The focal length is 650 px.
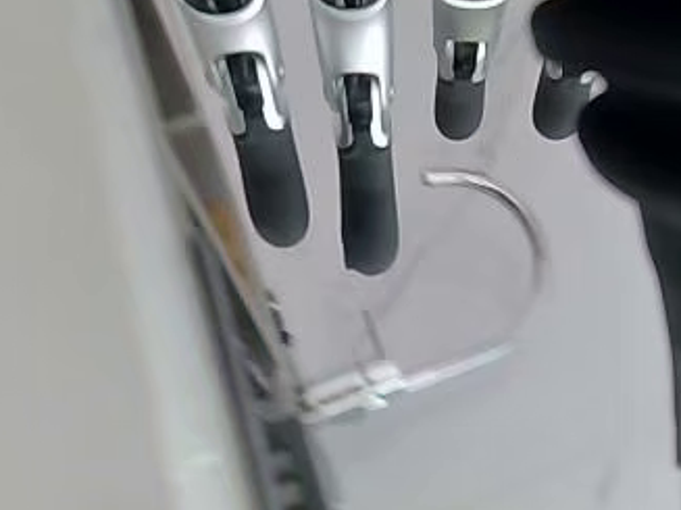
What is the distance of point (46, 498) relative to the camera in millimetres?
162

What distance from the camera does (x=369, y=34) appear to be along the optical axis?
14.2 centimetres

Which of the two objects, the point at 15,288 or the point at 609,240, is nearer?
the point at 15,288

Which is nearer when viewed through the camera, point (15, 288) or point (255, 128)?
point (255, 128)

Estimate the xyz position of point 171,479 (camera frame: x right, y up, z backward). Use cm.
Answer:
(-3.8, -5.3, -16.2)

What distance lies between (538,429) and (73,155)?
2.023 feet

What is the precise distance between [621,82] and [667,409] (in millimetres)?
749

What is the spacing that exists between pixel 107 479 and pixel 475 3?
13.4 cm

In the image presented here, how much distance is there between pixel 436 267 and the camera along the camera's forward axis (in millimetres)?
808

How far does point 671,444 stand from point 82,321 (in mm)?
686

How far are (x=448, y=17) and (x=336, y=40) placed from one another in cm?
2.5

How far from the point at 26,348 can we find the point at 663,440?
2.259 feet

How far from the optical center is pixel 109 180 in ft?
0.666

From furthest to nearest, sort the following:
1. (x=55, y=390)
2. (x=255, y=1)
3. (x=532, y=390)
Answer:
(x=532, y=390)
(x=55, y=390)
(x=255, y=1)

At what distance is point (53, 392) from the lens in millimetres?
174

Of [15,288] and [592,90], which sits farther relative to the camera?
[15,288]

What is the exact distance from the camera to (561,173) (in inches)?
33.90

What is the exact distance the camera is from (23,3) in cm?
24.3

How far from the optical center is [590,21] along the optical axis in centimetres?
5.8

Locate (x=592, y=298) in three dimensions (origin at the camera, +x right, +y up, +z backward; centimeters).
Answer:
(31.1, -5.4, -76.8)

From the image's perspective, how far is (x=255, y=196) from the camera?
151 millimetres

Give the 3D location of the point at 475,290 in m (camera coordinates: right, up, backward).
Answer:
(0.166, -0.043, -0.788)

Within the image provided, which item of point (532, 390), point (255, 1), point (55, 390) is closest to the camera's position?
point (255, 1)
